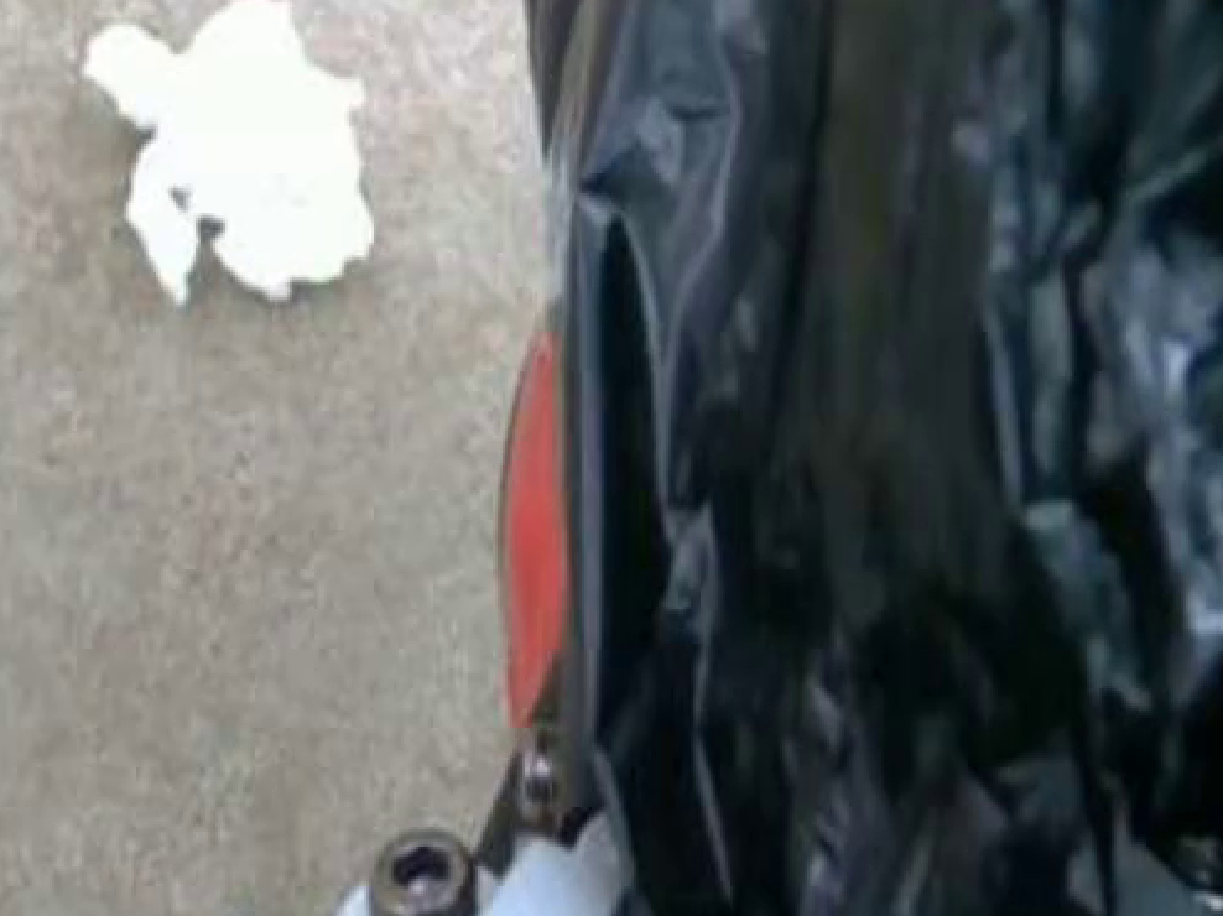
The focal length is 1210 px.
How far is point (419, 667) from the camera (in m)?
0.396
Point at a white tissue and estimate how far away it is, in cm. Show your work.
Location: (253, 154)
Edge pixels: (132, 182), (350, 117)
Size in pixels = √((350 − 132)² + (182 − 117)²) = 227 px
Physical size ≈ 7.1 cm
Depth = focal length × physical size / size in pixels = 1210 × 7.1 / 227 = 37.8 cm
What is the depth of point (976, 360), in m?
0.091
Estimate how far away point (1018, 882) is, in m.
0.098
